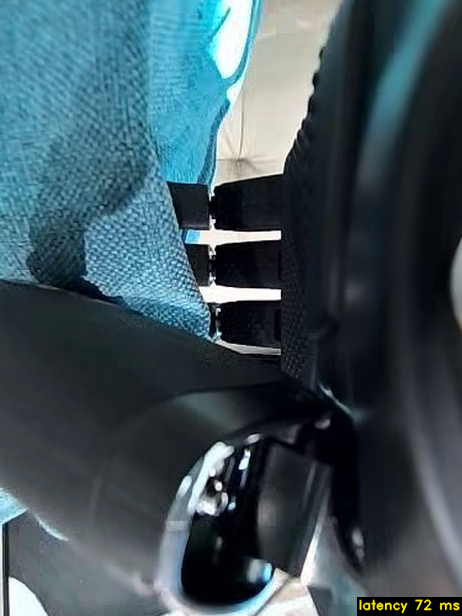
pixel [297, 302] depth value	8.3 centimetres
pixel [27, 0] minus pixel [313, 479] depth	2.1 centimetres
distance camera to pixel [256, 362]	7.3 centimetres
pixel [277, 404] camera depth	6.5 centimetres
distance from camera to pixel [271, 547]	6.7 centimetres
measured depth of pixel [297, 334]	8.1 centimetres
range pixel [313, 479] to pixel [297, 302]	3.7 centimetres
